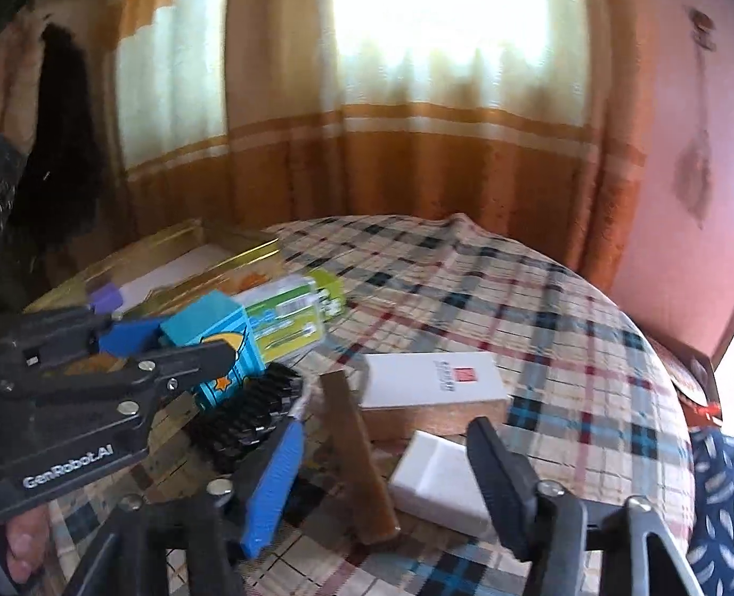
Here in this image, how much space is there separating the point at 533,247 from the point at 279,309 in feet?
1.980

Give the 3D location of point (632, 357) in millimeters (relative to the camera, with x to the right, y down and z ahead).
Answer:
(203, 39, 187)

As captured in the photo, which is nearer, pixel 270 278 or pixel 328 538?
pixel 328 538

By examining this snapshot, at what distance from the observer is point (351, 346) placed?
237mm

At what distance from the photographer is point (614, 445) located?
0.129 metres

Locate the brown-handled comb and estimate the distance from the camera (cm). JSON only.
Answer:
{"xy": [358, 450], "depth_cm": 13.2}

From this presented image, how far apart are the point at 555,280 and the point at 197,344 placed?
31.4 cm

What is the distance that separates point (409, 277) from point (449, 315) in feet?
0.242

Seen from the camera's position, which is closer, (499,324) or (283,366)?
(283,366)

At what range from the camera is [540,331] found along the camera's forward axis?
234mm

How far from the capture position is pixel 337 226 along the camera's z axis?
451 mm

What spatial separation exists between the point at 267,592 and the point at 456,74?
0.795 meters

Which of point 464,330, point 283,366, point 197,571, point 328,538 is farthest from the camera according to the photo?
point 464,330

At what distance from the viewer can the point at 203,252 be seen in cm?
38.9

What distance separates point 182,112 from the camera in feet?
2.812

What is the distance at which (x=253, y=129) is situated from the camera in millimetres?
708

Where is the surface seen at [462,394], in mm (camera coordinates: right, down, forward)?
(48, 49, 156)

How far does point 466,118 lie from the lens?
22.67 inches
